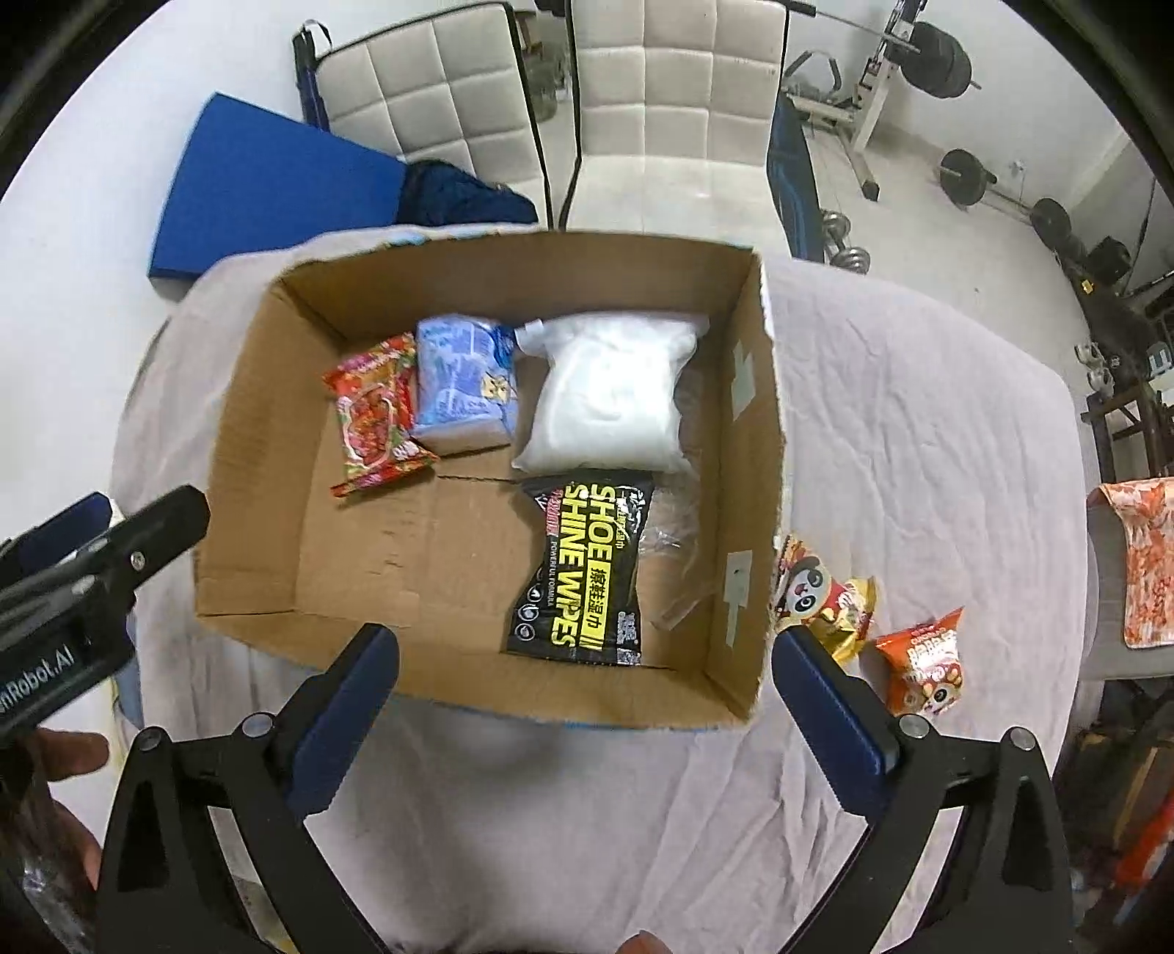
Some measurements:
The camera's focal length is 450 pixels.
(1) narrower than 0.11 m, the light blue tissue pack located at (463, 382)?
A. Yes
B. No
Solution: A.
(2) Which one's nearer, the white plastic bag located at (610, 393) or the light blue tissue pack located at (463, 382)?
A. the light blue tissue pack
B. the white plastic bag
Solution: B.
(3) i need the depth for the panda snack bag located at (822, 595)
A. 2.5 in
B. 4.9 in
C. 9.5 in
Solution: C.
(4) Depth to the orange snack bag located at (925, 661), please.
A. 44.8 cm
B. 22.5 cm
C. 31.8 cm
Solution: B.
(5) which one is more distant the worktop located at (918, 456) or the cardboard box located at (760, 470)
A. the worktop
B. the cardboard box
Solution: A.
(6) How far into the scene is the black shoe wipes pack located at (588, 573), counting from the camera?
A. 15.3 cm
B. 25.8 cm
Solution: B.
